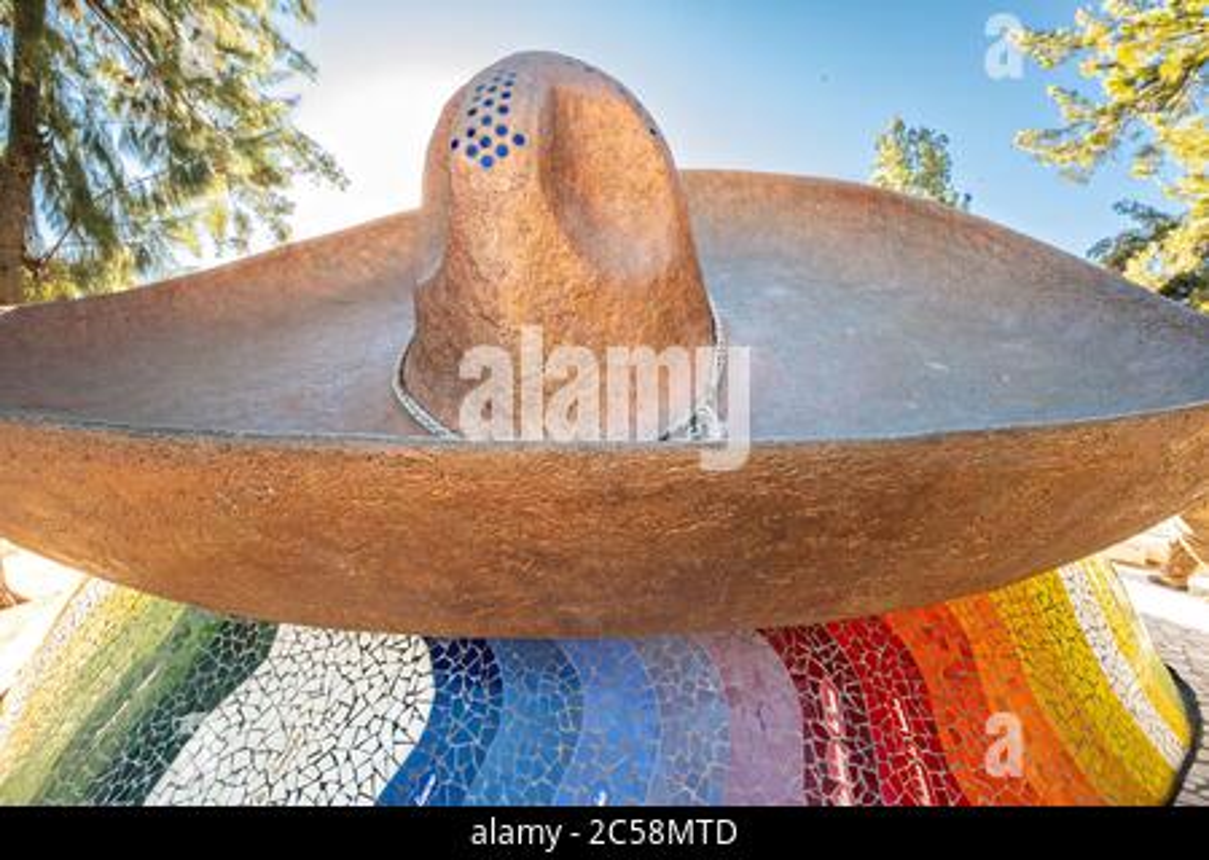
Report the longest visible dimension of the rope trim on hat.
Answer: 0.93 metres.
Determine whether the sombrero crown is narrower than 2 metres. Reply YES or NO.
Answer: YES.
please estimate depth for the rope trim on hat
Answer: 2.71 metres.
